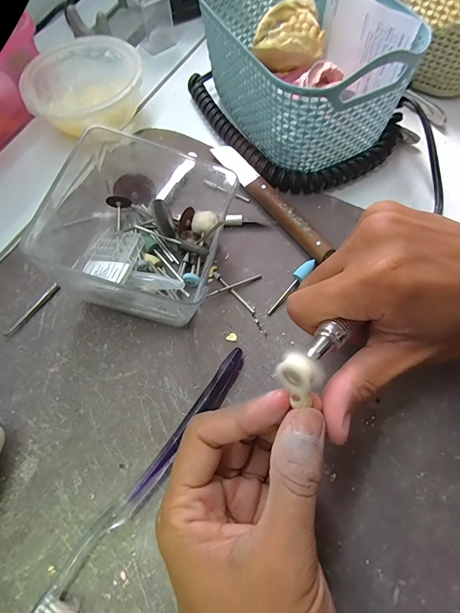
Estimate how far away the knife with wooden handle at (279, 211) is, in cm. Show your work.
Edge pixels: (217, 146), (327, 258)
Physical size ≈ 12.1 cm
Size in pixels = sqrt((327 - 217)^2 + (258 - 146)^2) = 157 px
Focal length ≈ 340 px
Distance = focal length * physical size / size in pixels = 340 * 12.1 / 157 = 26.2 cm
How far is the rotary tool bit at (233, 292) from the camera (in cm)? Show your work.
Edge pixels: (215, 273), (260, 279)
Physical size ≈ 3.2 cm
Size in pixels = sqrt((260 - 215)^2 + (279 - 273)^2) = 45 px
Distance = focal length * physical size / size in pixels = 340 * 3.2 / 45 = 24.2 cm
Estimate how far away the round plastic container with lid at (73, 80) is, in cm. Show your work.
Edge pixels: (18, 84), (141, 84)
Physical size ≈ 11.0 cm
Size in pixels = 141 - 18 = 123 px
Distance = focal length * physical size / size in pixels = 340 * 11.0 / 123 = 30.4 cm
